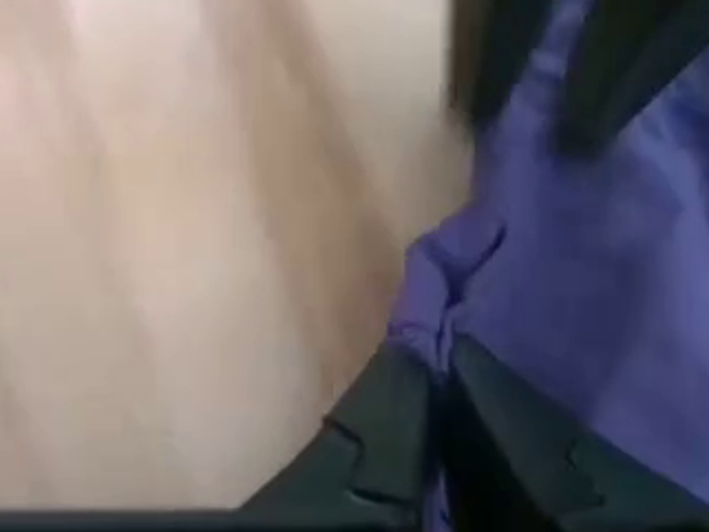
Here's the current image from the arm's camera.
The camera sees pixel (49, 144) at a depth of 12.0 centimetres.
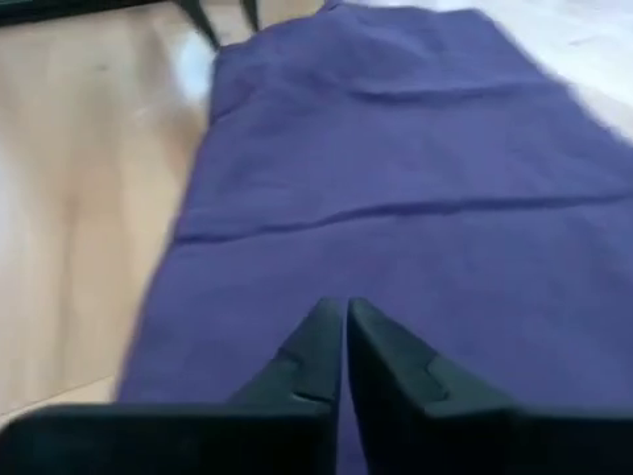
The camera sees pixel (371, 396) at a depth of 8.2 centimetres.
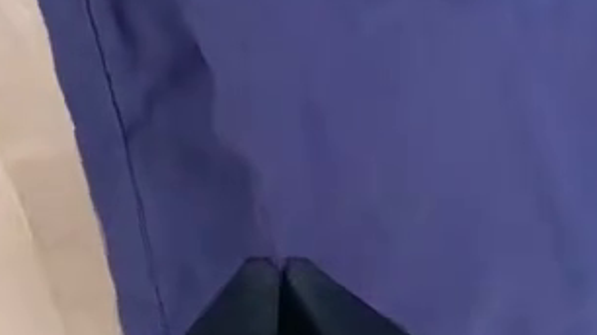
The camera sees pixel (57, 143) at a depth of 18.1 centimetres.
